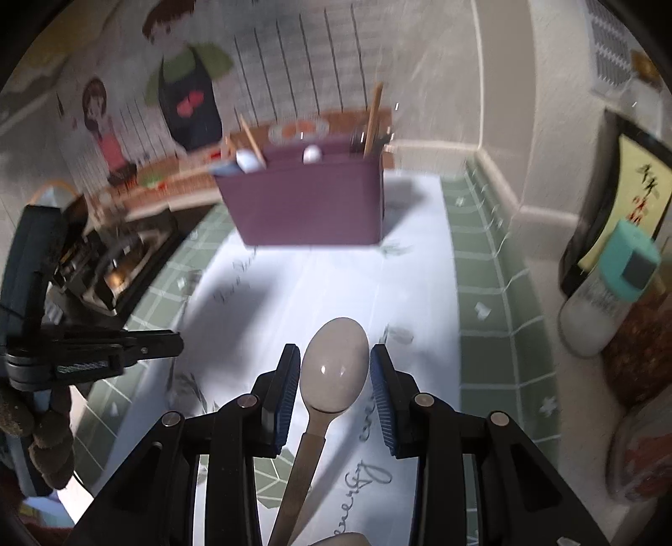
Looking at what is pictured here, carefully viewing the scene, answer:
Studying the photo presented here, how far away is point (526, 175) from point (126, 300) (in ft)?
1.749

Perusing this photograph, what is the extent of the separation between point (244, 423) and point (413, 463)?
0.128 m

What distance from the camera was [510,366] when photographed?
162 mm

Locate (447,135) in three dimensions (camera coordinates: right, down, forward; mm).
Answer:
(183, -243, 338)

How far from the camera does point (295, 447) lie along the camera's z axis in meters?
0.155

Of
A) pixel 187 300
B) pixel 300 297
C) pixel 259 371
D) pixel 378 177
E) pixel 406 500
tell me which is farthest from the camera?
pixel 187 300

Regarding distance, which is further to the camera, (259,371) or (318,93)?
(318,93)

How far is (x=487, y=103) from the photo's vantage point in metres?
0.259

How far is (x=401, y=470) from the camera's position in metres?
0.133

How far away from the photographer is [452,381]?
0.169m

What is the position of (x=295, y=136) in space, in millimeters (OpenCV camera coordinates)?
(-70, -268, 404)

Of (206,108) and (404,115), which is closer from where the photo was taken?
(404,115)

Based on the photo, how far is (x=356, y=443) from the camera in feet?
0.497

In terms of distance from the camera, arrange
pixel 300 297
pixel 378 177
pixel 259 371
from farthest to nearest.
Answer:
pixel 300 297 > pixel 378 177 > pixel 259 371

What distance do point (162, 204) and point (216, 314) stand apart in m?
0.507

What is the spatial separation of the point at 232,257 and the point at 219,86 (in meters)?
0.345

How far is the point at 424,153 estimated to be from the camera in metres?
0.366

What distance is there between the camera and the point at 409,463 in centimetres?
13.5

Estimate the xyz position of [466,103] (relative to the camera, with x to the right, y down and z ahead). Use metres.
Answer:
(0.203, -0.282, 0.286)

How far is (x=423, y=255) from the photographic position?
0.859ft

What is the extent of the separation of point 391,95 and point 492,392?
0.408 metres

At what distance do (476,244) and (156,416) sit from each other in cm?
38.0

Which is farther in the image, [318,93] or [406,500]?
[318,93]
